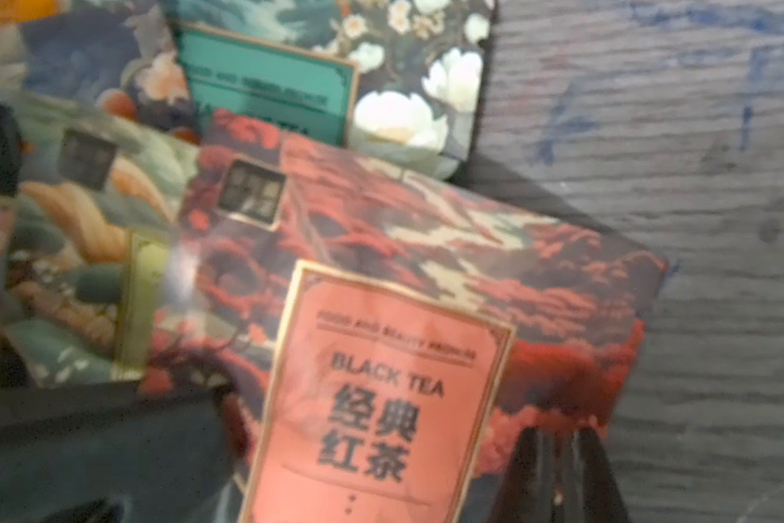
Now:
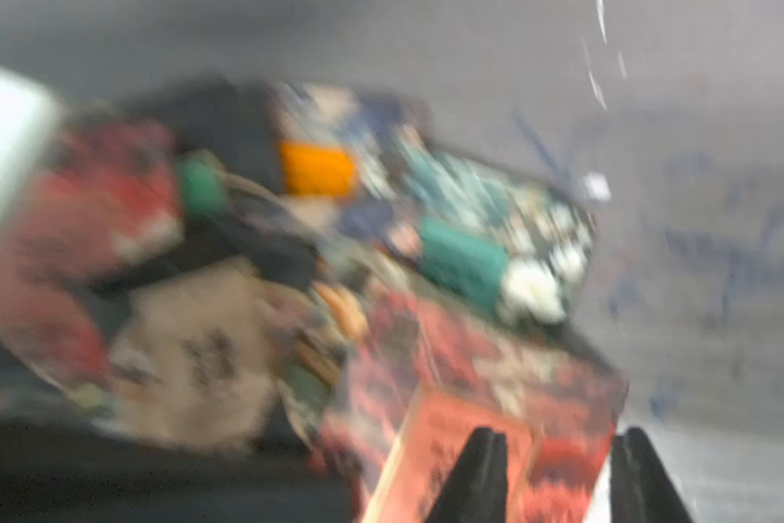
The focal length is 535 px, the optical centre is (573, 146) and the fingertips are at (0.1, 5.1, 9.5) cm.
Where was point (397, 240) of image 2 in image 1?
[147, 84]
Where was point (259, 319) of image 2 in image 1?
out of view
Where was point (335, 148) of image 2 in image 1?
out of view
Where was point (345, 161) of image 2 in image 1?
out of view
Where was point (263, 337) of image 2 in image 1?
out of view
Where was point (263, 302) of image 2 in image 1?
out of view
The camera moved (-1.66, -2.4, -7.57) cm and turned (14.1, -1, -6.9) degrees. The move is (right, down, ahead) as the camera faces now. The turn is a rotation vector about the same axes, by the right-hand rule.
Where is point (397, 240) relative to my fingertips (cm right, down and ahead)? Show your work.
In image 1: (147, 84)
Lens distortion: small
Without the rotation = (147, 84) rotated by (-14.1, 1, 6.9) degrees = (168, 167)
Shift in x = 168 - 397 = -229 px
Pixels from centre = 168 - 573 = -405 px
Depth = (focal length * move right - pixels from centre * move ahead) / shift = (535 * (-1.66) - (-405) * (-7.57)) / (-229) = (-888.1 - 3065.85) / (-229) = -3953.95 / (-229) = 17.3 cm
Right of the camera ≈ -5.7 cm
Down from the camera ≈ 2.8 cm
Offset = (right, down, depth) - fingertips = (-5.7, 2.8, 17.3) - (0.1, 5.1, 9.5) = (-5.8, -2.3, 7.8) cm
Is that point where the fingertips would close? no
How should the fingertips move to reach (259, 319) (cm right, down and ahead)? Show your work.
In image 1: out of view, so can't triangulate
Estimated depth ≈ 16.3 cm
Right of the camera ≈ -9.6 cm
Down from the camera ≈ 4.9 cm
Offset = (right, down, depth) - fingertips = (-9.6, 4.9, 16.3) - (0.1, 5.1, 9.5) = (-9.7, -0.2, 6.8) cm
Is that point where the fingertips would close? no
